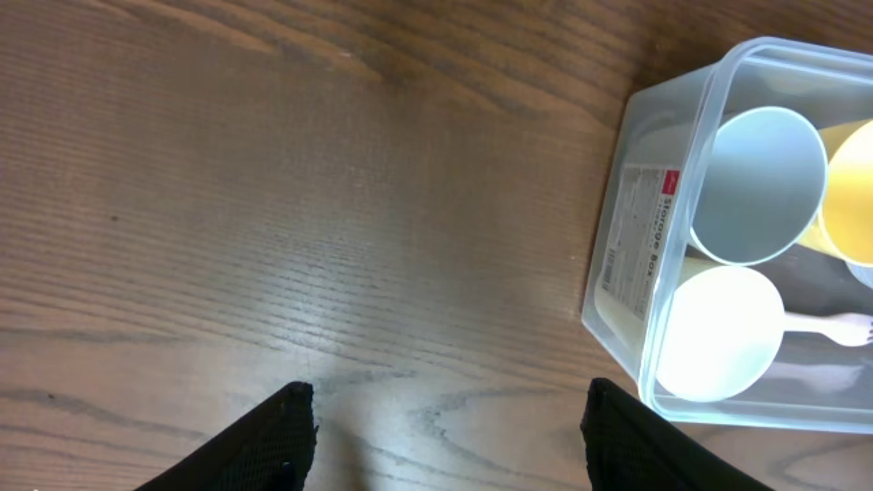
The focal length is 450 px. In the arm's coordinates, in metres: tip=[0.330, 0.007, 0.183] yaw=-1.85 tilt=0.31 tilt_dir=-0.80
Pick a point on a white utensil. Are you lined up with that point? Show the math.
White utensil: at (847, 328)
Spot straight below the gripper: (391, 242)
Gap right in the picture: about 0.344 m
Gap up in the picture: about -0.071 m
Picture right, in the arm's axes = (cos(yaw), sin(yaw)) = (cos(-1.85), sin(-1.85)) = (-0.276, -0.961)
Picture up, in the arm's axes = (-sin(yaw), cos(yaw)) = (0.961, -0.276)
Move = gap right * picture right + gap up * picture up = 0.344 * (-0.276, -0.961) + (-0.071) * (0.961, -0.276) = (-0.163, -0.311) m
New position = tip + move = (0.330, 0.007) + (-0.163, -0.311) = (0.167, -0.304) m
Length of the move = sqrt((-0.163)^2 + (-0.311)^2) = 0.351 m
Lined up (within 0.02 m)? 0.351 >= 0.02, so no
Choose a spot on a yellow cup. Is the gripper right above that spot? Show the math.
Yellow cup: at (838, 236)
Spot straight below the gripper: (391, 242)
Gap right in the picture: about 0.227 m
Gap up in the picture: about 0.015 m
Picture right, in the arm's axes = (cos(yaw), sin(yaw)) = (cos(-1.85), sin(-1.85)) = (-0.276, -0.961)
Picture up, in the arm's axes = (-sin(yaw), cos(yaw)) = (0.961, -0.276)
Move = gap right * picture right + gap up * picture up = 0.227 * (-0.276, -0.961) + 0.015 * (0.961, -0.276) = (-0.048, -0.222) m
New position = tip + move = (0.330, 0.007) + (-0.048, -0.222) = (0.282, -0.215) m
Length of the move = sqrt((-0.048)^2 + (-0.222)^2) = 0.227 m
Lined up (within 0.02 m)? 0.227 >= 0.02, so no
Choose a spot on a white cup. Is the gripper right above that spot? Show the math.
White cup: at (765, 179)
Spot straight below the gripper: (391, 242)
Gap right in the picture: about 0.197 m
Gap up in the picture: about 0.043 m
Picture right, in the arm's axes = (cos(yaw), sin(yaw)) = (cos(-1.85), sin(-1.85)) = (-0.276, -0.961)
Picture up, in the arm's axes = (-sin(yaw), cos(yaw)) = (0.961, -0.276)
Move = gap right * picture right + gap up * picture up = 0.197 * (-0.276, -0.961) + 0.043 * (0.961, -0.276) = (-0.013, -0.201) m
New position = tip + move = (0.330, 0.007) + (-0.013, -0.201) = (0.317, -0.194) m
Length of the move = sqrt((-0.013)^2 + (-0.201)^2) = 0.201 m
Lined up (within 0.02 m)? 0.201 >= 0.02, so no
